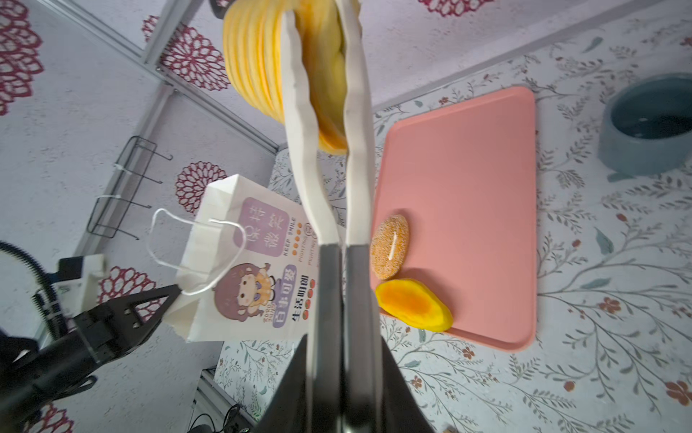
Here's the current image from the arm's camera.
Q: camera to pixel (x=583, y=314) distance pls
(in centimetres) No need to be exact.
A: about 28 centimetres
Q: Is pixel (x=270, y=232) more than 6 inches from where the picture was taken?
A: yes
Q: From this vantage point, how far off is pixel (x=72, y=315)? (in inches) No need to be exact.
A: about 12 inches
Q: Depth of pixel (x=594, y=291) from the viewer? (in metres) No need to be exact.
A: about 0.28 metres
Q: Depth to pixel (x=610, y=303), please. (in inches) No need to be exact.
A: about 10 inches
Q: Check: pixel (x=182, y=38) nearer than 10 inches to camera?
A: no
